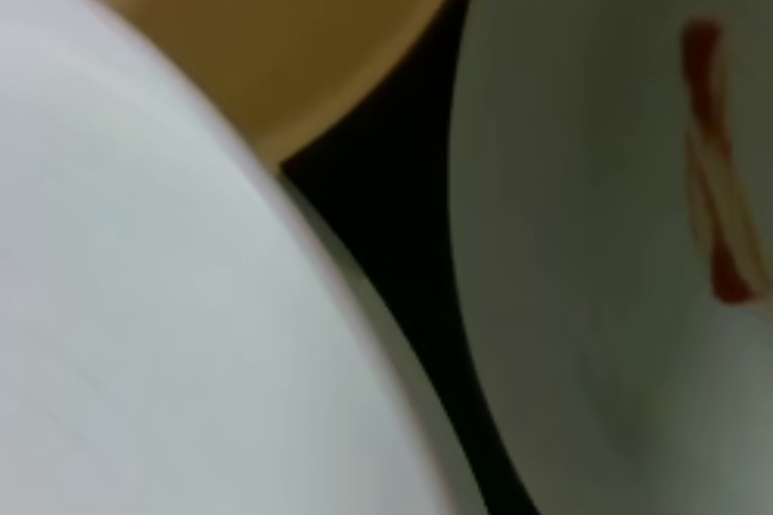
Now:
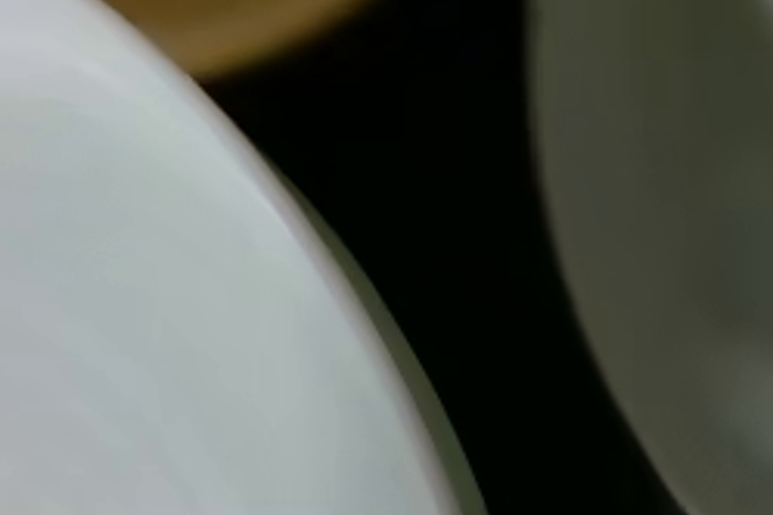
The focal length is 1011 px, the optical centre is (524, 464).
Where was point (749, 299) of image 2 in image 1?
[629, 392]
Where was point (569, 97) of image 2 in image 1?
[479, 230]
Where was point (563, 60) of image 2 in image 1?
[473, 201]
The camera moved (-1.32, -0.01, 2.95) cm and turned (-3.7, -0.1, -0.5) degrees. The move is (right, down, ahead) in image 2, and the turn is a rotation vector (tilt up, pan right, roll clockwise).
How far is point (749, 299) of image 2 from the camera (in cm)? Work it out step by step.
Same point in image 1: (629, 392)
Lens distortion: small
With the camera's turn undone = (629, 392) rotated by (3.7, 0.1, 0.5) degrees = (632, 327)
Shift in x = 632 − 749 = -117 px
Pixels from centre = 632 − 524 = 108 px
Depth = (focal length × move right − pixels from centre × move ahead) ÷ shift = (1011 × (-1.32) − 108 × 2.95) ÷ (-117) = (-1334.52 − 318.6) ÷ (-117) = -1653.12 ÷ (-117) = 14.1 cm
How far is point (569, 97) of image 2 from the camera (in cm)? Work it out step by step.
Same point in image 1: (479, 230)
Lens distortion: small
With the camera's turn undone = (479, 230) rotated by (3.7, 0.1, 0.5) degrees = (482, 160)
Shift in x = 482 − 569 = -87 px
Pixels from centre = 482 − 524 = -42 px
Depth = (focal length × move right − pixels from centre × move ahead) ÷ shift = (1011 × (-1.32) − (-42) × 2.95) ÷ (-87) = (-1334.52 − (-123.9)) ÷ (-87) = -1210.62 ÷ (-87) = 13.9 cm
